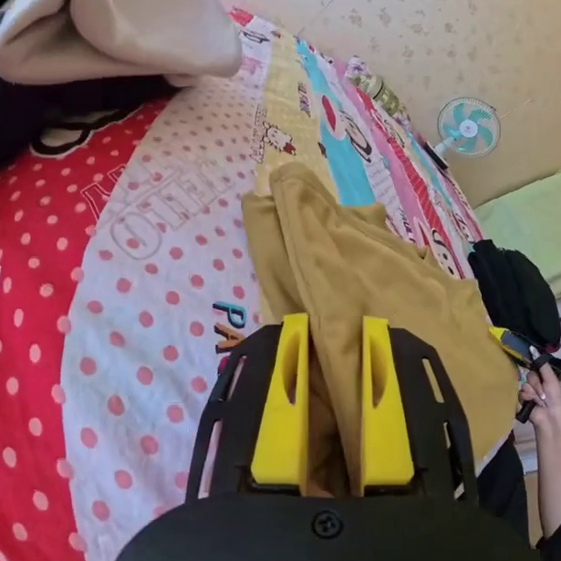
Give me the depth of point 435,136. Report lengths in cm.
about 141.0cm
Compute the norm of the vector from point 168,225 to point 435,136. Report lengths in cm.
about 189.7cm
How far does point 272,287 lie from the point of view of this shot? Report lengths in cm.
about 19.5cm
How far is point 246,287 from where the picture was taken? Report lengths in cm.
about 18.8cm
From the camera, how far is point 279,278? Report lengths in cm.
about 19.6cm
